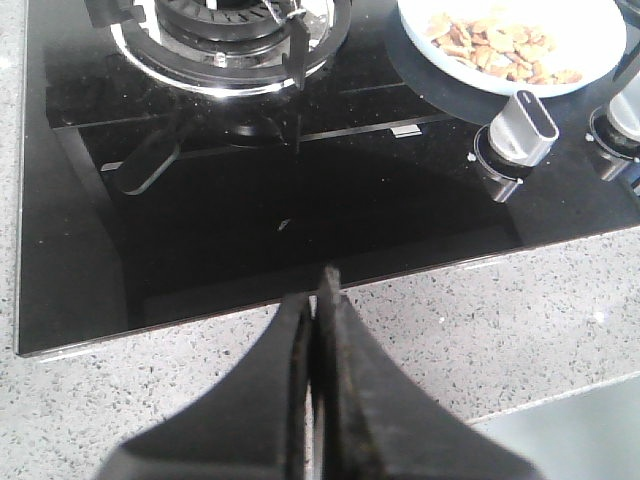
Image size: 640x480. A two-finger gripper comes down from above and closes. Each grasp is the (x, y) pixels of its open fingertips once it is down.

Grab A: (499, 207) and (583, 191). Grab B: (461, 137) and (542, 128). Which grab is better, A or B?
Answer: B

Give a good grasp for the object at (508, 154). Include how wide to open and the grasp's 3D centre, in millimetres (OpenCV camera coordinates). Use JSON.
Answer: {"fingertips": [[497, 106], [519, 183]], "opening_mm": 67, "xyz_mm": [128, -51, 337]}

